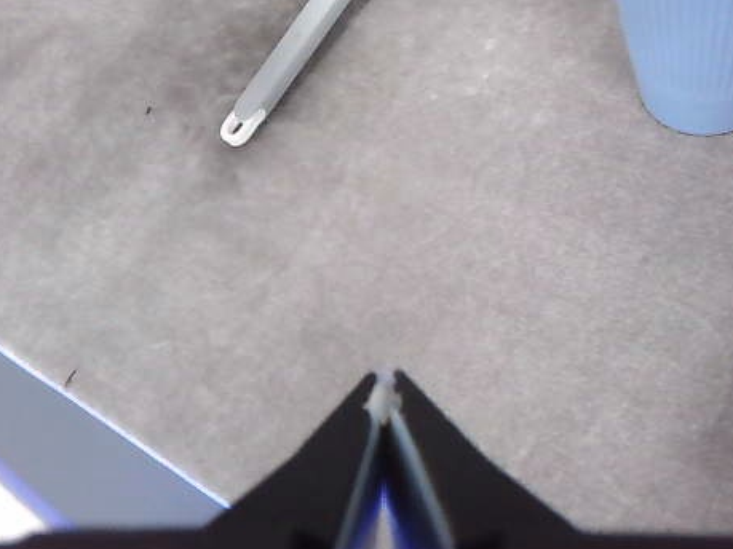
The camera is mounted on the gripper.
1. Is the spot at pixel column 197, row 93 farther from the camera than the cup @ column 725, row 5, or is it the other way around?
The spot at pixel column 197, row 93
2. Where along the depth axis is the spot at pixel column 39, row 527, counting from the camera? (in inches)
13 inches
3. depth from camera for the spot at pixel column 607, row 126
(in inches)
13 inches
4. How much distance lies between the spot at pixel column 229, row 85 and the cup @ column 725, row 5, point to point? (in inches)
11 inches
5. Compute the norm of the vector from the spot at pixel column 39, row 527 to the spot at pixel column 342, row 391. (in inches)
6 inches
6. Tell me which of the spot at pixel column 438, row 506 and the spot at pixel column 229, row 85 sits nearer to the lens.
The spot at pixel column 438, row 506
